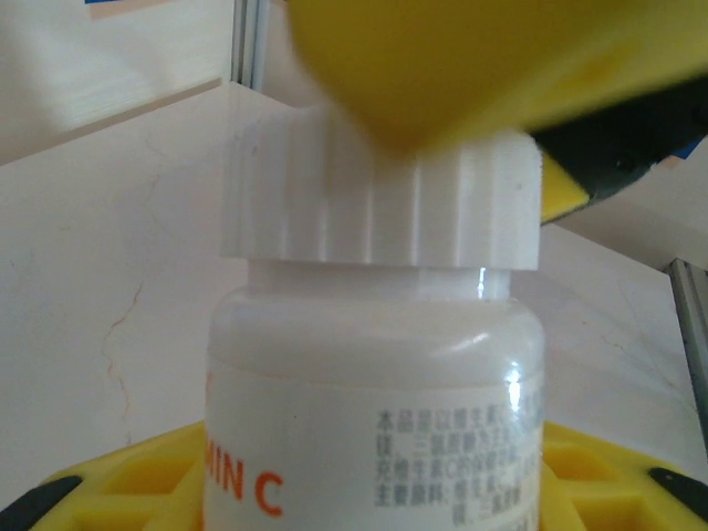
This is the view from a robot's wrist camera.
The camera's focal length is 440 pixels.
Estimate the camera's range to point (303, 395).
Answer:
About 48 millimetres.
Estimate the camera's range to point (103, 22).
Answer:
About 478 millimetres.
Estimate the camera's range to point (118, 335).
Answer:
About 324 millimetres.
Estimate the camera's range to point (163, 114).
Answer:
About 572 millimetres.
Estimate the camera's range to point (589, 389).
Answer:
About 393 millimetres.
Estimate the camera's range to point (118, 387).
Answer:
About 295 millimetres.
